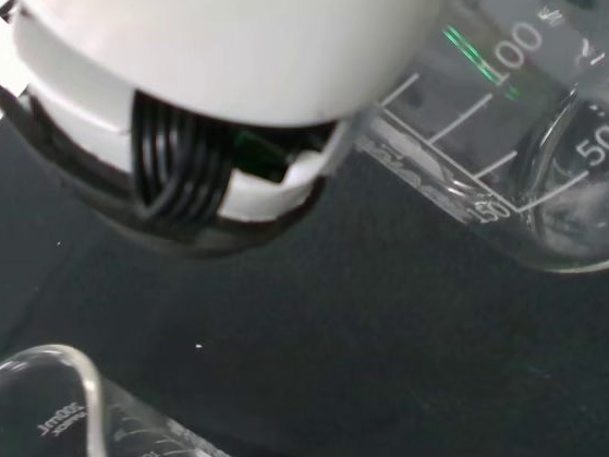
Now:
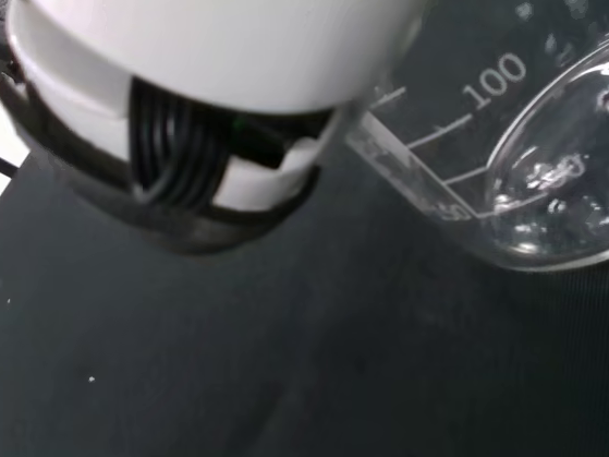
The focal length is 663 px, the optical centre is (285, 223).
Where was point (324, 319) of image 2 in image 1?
[442, 352]
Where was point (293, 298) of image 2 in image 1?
[410, 328]
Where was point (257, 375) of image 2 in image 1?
[382, 382]
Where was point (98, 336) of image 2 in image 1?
[195, 308]
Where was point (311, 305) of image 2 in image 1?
[428, 339]
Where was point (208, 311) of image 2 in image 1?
[322, 317]
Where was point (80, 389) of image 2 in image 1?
[184, 352]
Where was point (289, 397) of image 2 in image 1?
[416, 405]
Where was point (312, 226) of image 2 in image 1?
[421, 273]
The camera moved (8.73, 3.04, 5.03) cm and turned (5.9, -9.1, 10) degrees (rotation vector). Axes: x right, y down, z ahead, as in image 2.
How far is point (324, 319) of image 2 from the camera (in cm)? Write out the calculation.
Match in image 1: (442, 352)
Lens distortion: small
Corrected for the turn = (442, 352) rotated by (-5.9, 9.1, -10) degrees = (592, 392)
Disparity in x = 592 − 324 = 268 px
Pixels from centre = 592 − 285 = 307 px
Depth = (focal length × move right − pixels from centre × move ahead) / disparity = (663 × 8.73 − 307 × 5.03) / 268 = (5787.99 − 1544.21) / 268 = 4243.78 / 268 = 15.8 cm
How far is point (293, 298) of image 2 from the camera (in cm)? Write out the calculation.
Match in image 1: (410, 328)
Lens distortion: small
Corrected for the turn = (410, 328) rotated by (-5.9, 9.1, -10) degrees = (551, 371)
Disparity in x = 551 − 293 = 258 px
Pixels from centre = 551 − 285 = 266 px
Depth = (focal length × move right − pixels from centre × move ahead) / disparity = (663 × 8.73 − 266 × 5.03) / 258 = (5787.99 − 1337.98) / 258 = 4450.01 / 258 = 17.2 cm
